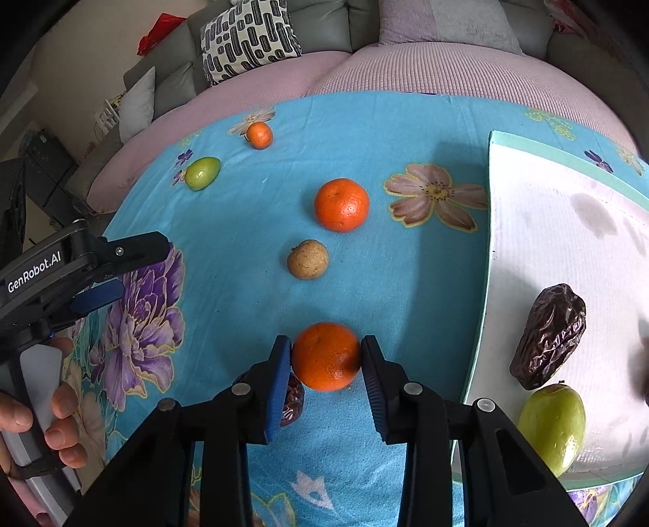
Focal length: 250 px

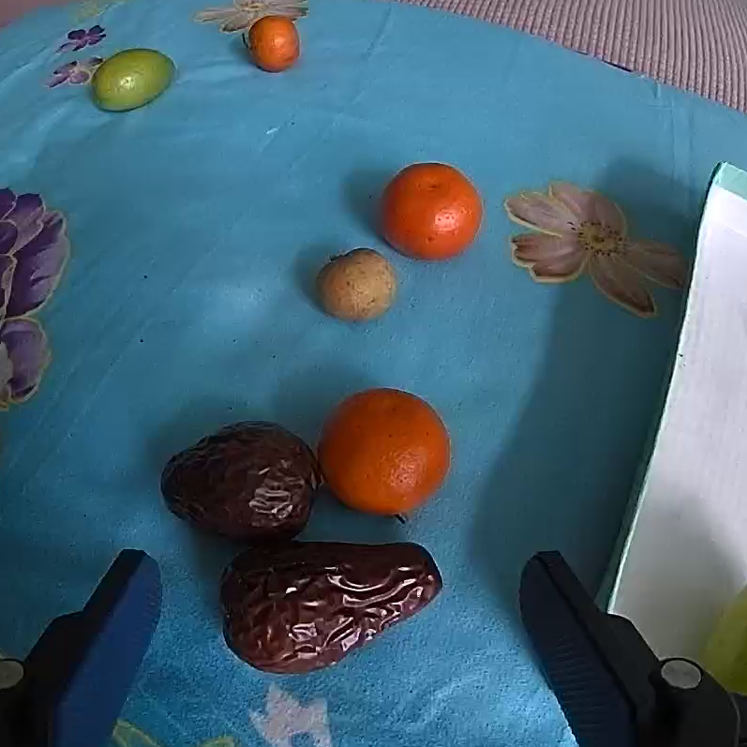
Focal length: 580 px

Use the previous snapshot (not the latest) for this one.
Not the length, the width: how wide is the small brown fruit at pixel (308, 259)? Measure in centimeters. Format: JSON {"estimate_cm": 2.7}
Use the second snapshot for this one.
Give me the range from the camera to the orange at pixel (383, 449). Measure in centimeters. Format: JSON {"estimate_cm": 14.8}
